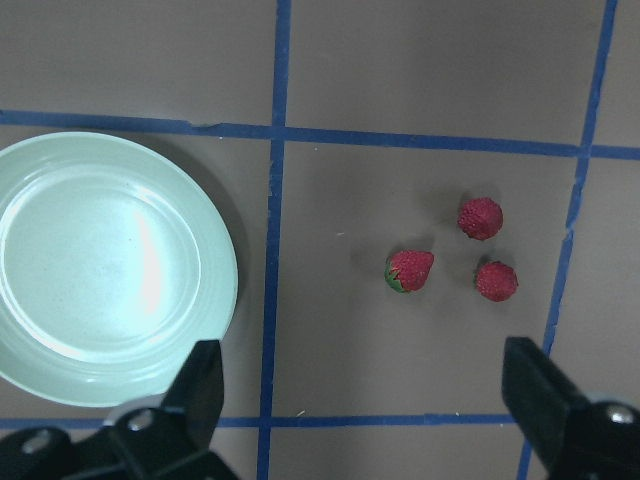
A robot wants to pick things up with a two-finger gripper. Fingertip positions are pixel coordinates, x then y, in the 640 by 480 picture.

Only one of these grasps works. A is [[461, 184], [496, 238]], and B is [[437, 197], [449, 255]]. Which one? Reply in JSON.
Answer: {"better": "A", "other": "misses"}

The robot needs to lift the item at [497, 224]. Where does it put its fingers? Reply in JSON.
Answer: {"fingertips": [[456, 246], [492, 184]]}

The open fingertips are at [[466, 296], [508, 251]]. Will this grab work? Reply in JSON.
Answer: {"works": true}

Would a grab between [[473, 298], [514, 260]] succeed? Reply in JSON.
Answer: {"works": true}

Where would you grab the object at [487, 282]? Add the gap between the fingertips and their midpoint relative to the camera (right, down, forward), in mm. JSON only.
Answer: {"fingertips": [[470, 301], [511, 251]], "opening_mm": 52, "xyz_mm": [132, 31, 380]}

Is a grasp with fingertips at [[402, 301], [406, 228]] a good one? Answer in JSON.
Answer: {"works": true}

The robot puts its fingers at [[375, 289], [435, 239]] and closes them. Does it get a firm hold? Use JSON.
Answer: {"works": true}

